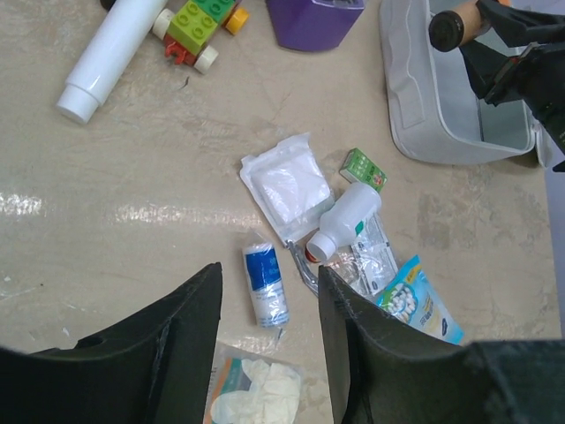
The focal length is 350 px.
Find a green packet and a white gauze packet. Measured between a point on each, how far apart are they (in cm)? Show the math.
Green packet: pixel (357, 168), depth ≈ 42.3 cm
White gauze packet: pixel (285, 181), depth ≈ 36.4 cm
Difference across the image ≈ 9.1 cm
Depth difference = 42.3 − 36.4 = 5.9 cm
Straight-line distance = √(difference across the image² + depth difference²) = √(9.1² + 5.9²) = 10.8 cm
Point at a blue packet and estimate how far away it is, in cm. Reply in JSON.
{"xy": [410, 299], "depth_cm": 43.9}
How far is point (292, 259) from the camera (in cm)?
38.2
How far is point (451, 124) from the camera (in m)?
0.553
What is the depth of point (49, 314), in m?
0.268
